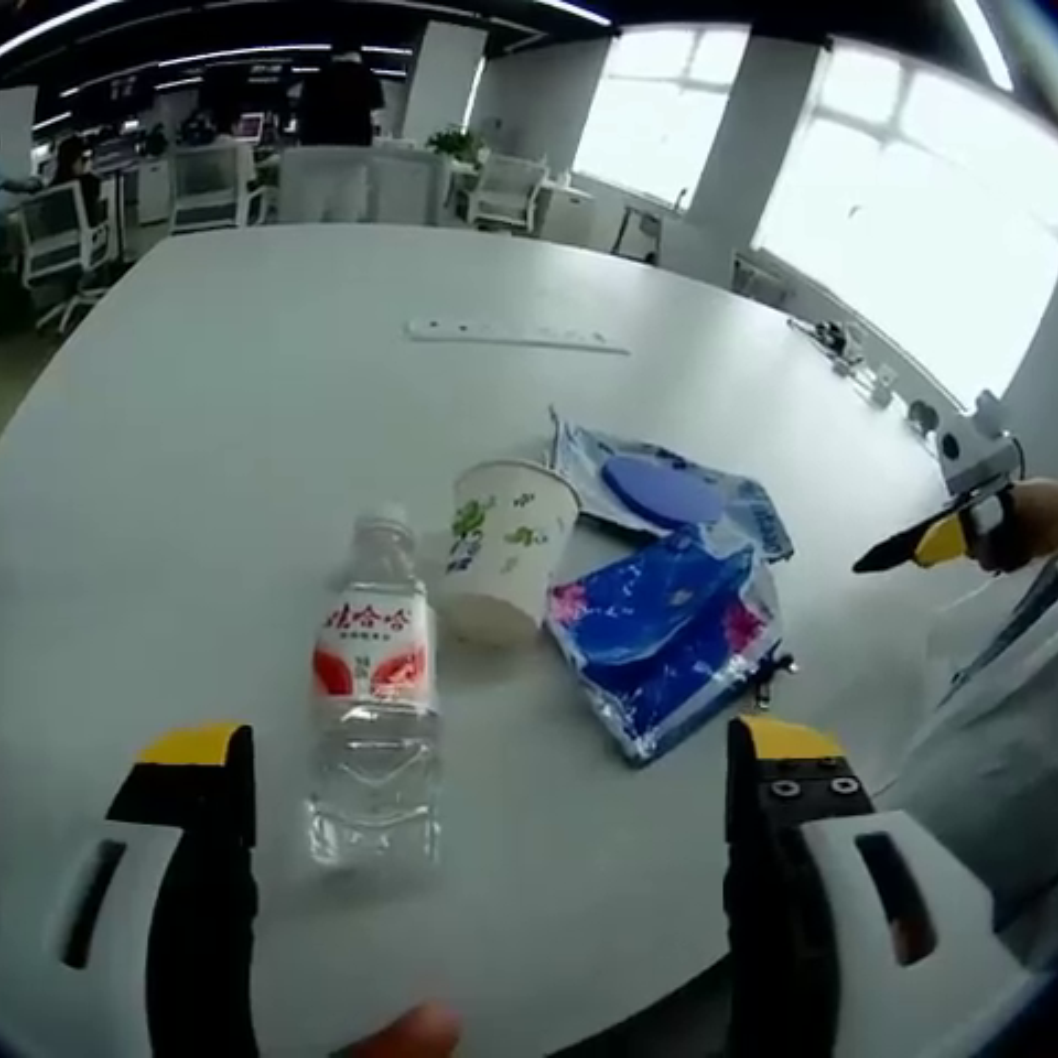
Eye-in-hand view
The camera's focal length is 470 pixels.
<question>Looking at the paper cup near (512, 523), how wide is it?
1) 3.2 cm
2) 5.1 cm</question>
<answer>2</answer>
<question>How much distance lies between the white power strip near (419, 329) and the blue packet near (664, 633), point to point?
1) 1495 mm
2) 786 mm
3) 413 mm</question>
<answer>3</answer>
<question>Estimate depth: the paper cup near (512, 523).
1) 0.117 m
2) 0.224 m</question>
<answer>2</answer>
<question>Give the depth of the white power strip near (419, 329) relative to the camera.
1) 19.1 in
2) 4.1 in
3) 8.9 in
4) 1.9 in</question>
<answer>1</answer>
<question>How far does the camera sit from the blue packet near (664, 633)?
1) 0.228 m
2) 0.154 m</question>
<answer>1</answer>
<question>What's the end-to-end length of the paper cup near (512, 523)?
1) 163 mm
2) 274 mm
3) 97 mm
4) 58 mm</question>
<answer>3</answer>
